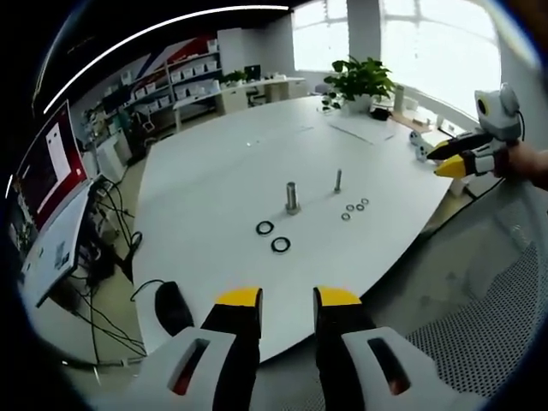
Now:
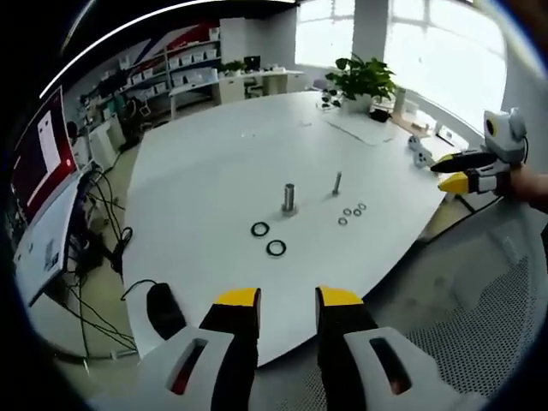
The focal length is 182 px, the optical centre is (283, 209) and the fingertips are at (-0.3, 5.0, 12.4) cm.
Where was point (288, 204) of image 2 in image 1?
[291, 202]
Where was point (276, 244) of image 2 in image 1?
[280, 241]
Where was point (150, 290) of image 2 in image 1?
[158, 289]
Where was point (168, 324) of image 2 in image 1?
[176, 321]
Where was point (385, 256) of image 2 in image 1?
[389, 249]
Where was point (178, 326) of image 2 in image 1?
[184, 324]
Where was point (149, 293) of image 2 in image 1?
[157, 292]
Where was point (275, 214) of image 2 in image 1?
[279, 213]
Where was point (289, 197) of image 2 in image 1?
[292, 195]
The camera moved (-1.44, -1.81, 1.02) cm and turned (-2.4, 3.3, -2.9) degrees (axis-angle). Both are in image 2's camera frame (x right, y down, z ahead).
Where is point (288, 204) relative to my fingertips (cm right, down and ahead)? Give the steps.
Same point in image 1: (291, 202)
Lens distortion: small
Without the rotation = (291, 202) rotated by (2.4, -3.3, 2.9) degrees = (281, 195)
Disparity in y = 195 − 204 = -9 px, too small to triangulate
Depth by eye ≈ 35.2 cm
Right of the camera = (x − centre x) × depth ÷ focal length = (288 − 283) × 35.2 ÷ 182 = 1.0 cm
Down from the camera = (y − centre y) × depth ÷ focal length = (204 − 209) × 35.2 ÷ 182 = -1.0 cm
Offset = (right, down, depth) − fingertips = (1.0, -1.0, 35.2) − (-0.3, 5.0, 12.4) = (1.3, -6.0, 22.8) cm
If I closed now, would that point be between the fingertips? no
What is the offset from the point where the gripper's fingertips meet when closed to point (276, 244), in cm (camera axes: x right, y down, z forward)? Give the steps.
Same point in image 1: (280, 241)
Lens distortion: small
Without the rotation = (280, 241) rotated by (2.4, -3.3, 2.9) degrees = (268, 233)
Disparity in y = 233 − 244 = -11 px
Pixels from centre = 233 − 209 = 24 px
Depth = (focal length × move down − pixels from centre × move ahead) ÷ disparity = (182 × (-1.81) − 24 × 1.02) ÷ (-11) = (-329.42 − 24.48) ÷ (-11) = -353.9 ÷ (-11) = 32.2 cm
Right of the camera ≈ -1.4 cm
Down from the camera ≈ 6.4 cm
Offset = (right, down, depth) − fingertips = (-1.4, 6.4, 32.2) − (-0.3, 5.0, 12.4) = (-1.1, 1.4, 19.8) cm
If I closed now, would that point be between the fingertips? no
